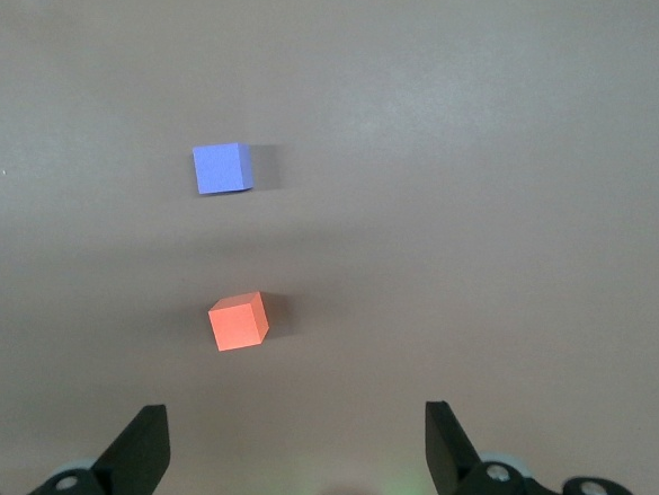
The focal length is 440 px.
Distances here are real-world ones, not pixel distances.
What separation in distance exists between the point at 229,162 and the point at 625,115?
527 mm

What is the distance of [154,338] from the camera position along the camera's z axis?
677 mm

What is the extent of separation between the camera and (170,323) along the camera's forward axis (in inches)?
26.41

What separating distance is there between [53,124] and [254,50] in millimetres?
311

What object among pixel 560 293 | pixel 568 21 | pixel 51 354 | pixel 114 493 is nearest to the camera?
pixel 114 493

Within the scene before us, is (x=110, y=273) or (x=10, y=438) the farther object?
(x=10, y=438)

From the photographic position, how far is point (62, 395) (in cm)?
70.5

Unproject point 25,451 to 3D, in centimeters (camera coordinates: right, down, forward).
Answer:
(-51.8, 34.8, 72.9)

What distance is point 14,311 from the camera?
0.680m

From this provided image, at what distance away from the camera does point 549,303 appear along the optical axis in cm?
63.4

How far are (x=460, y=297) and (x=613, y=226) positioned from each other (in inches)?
9.13

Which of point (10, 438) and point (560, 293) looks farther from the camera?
point (10, 438)

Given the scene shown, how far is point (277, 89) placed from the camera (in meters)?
0.596

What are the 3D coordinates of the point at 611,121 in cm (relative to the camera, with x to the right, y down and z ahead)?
(37.6, -16.9, 58.1)

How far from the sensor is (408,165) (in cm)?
60.7

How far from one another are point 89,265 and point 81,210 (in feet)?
0.278

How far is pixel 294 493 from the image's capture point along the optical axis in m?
0.719

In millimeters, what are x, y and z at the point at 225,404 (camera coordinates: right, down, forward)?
(-166, 251, 693)

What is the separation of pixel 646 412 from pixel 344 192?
1.862 ft

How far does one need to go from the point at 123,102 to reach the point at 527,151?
566 millimetres

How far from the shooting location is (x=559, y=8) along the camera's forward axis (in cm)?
55.8

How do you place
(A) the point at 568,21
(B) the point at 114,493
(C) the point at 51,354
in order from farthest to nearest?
1. (C) the point at 51,354
2. (A) the point at 568,21
3. (B) the point at 114,493

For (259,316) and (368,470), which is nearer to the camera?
(259,316)
